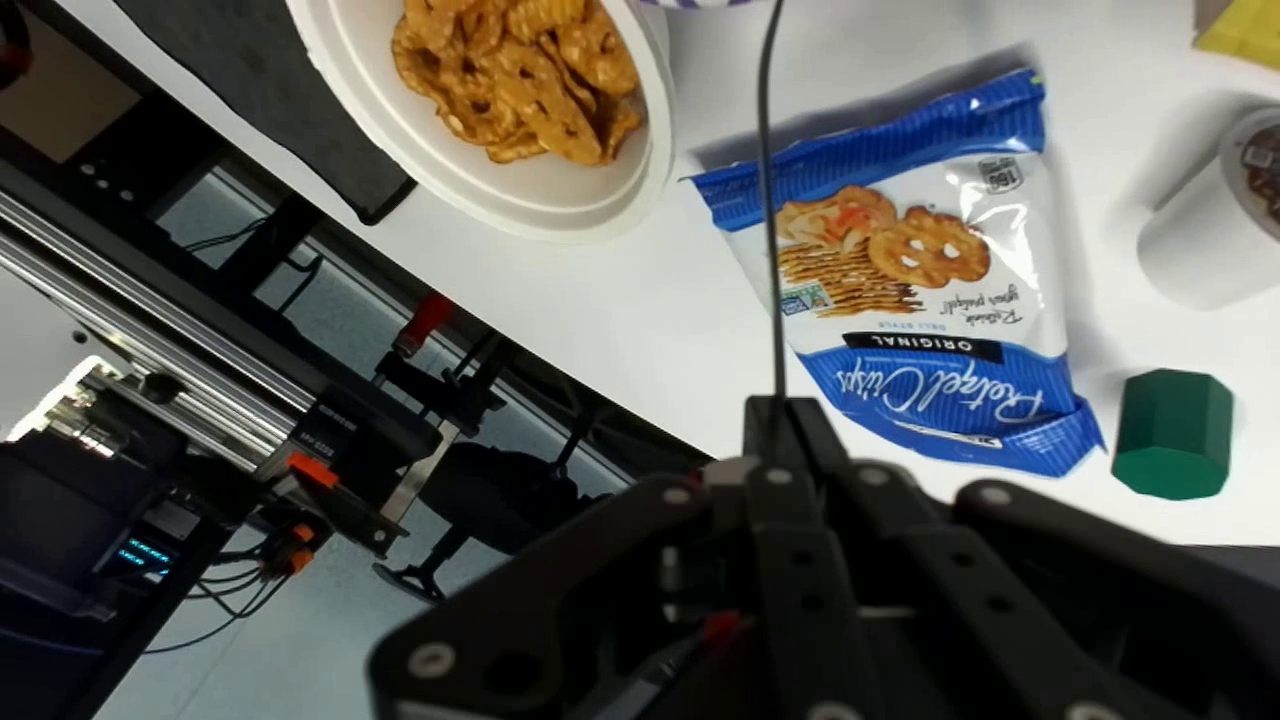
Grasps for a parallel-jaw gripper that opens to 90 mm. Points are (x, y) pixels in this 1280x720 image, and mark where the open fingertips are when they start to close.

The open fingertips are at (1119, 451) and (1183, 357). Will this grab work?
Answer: Yes

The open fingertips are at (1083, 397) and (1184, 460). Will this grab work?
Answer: No

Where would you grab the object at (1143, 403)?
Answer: [[1111, 435], [1262, 399]]

